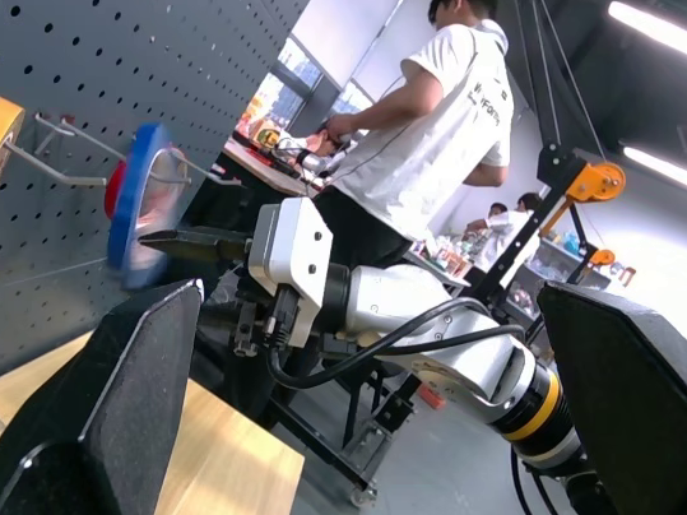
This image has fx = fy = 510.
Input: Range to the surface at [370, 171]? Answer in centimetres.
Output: The image puts the surface at [370, 171] at a depth of 126.5 centimeters.
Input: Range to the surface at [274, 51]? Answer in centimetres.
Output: The image puts the surface at [274, 51] at a depth of 61.2 centimeters.
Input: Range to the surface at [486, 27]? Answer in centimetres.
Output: The image puts the surface at [486, 27] at a depth of 130.9 centimeters.
